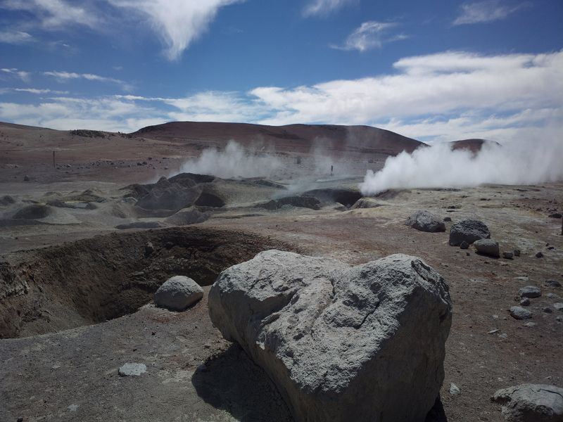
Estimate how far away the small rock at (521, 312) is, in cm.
534.0
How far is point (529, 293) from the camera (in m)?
5.82
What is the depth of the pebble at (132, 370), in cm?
431.6
